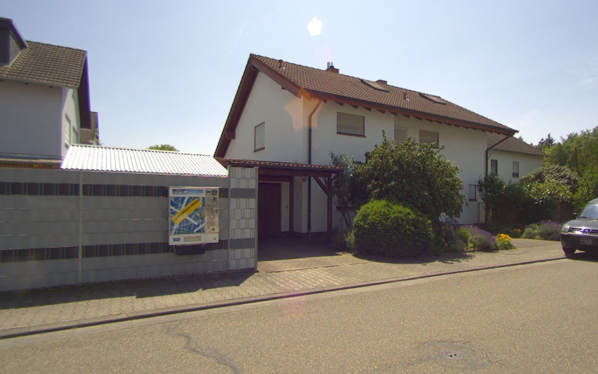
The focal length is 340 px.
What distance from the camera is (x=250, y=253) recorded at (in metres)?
7.23

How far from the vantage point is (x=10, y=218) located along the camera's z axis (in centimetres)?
549

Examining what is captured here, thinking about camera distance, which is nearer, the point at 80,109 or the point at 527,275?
the point at 527,275

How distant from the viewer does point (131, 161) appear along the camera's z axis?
729 centimetres

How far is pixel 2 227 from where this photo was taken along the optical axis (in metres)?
5.44

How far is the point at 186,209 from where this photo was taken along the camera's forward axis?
6.44 metres

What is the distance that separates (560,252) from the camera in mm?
9977

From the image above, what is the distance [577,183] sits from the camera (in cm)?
1696

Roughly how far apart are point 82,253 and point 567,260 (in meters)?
11.1

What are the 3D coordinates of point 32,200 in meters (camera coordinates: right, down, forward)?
(-4.23, 0.21, 5.63)

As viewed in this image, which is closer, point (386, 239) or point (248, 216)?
point (248, 216)

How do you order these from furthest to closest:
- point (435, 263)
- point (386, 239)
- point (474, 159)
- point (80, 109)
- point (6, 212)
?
point (80, 109) → point (474, 159) → point (386, 239) → point (435, 263) → point (6, 212)

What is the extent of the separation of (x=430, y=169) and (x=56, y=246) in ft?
29.9

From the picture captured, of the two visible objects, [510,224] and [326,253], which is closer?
[326,253]

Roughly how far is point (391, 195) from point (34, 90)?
46.5ft

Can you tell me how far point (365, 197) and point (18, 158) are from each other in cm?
1326

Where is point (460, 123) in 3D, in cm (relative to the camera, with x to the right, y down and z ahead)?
(820, -310, 1719)

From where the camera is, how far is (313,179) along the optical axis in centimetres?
1367

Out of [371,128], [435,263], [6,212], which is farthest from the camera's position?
[371,128]

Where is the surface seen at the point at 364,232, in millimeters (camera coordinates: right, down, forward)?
(1794, 1209, 9337)

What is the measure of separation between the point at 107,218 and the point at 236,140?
1495cm

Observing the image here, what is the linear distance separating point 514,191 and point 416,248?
1087 centimetres

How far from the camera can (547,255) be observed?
9388 mm
